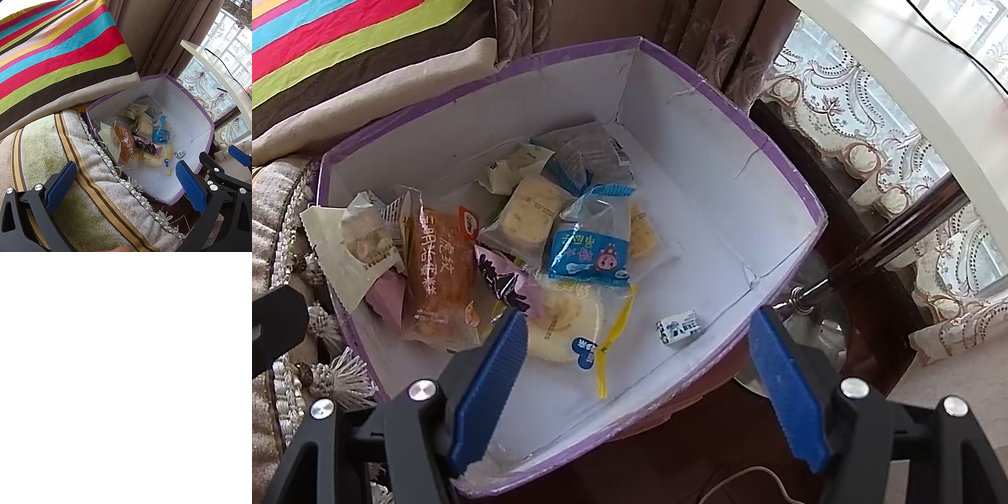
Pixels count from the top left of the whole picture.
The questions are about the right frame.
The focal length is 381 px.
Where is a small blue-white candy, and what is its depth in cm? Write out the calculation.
Pixel: (678, 327)
Edges: (659, 337), (697, 321)
Size in pixels = sqrt((697 - 659)^2 + (337 - 321)^2) = 41 px
Physical size ≈ 3.5 cm
Depth = focal length * physical size / size in pixels = 381 * 3.5 / 41 = 32.5 cm
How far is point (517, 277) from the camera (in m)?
0.243
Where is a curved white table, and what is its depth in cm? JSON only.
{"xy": [919, 71], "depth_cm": 18.6}
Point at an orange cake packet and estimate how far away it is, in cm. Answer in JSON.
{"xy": [441, 274], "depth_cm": 22.8}
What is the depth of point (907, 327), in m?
0.819
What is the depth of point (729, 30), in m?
0.652
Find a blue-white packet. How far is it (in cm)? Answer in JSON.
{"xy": [589, 253], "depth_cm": 28.8}
